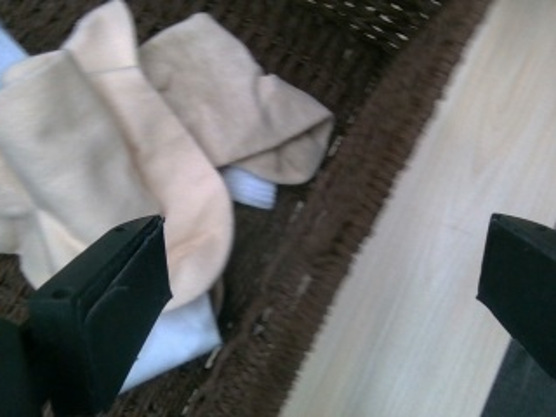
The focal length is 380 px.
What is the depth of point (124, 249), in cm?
7.6
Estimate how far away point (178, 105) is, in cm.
21.3
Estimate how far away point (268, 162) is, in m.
0.215
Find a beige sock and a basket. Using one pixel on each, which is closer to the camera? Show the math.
Beige sock: pixel (259, 125), depth ≈ 20.8 cm
Basket: pixel (367, 52), depth ≈ 24.8 cm
Comparison: 20.8 < 24.8
Closer to the camera: beige sock
